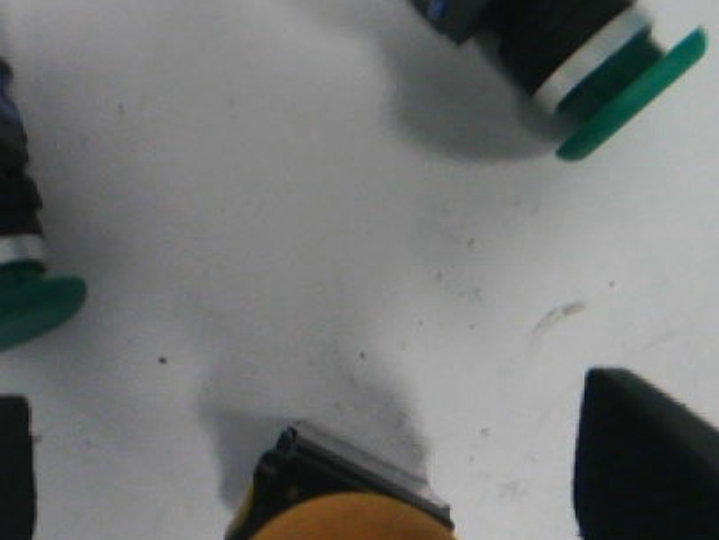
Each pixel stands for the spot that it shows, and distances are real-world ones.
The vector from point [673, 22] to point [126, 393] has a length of 15.5 centimeters.
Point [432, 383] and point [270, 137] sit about 6.8 centimeters from each other.
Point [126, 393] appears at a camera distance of 19.7 centimeters.
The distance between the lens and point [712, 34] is 20.8 centimeters.
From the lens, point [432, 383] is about 20.2 centimeters away.
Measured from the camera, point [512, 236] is 20.3 centimeters away.
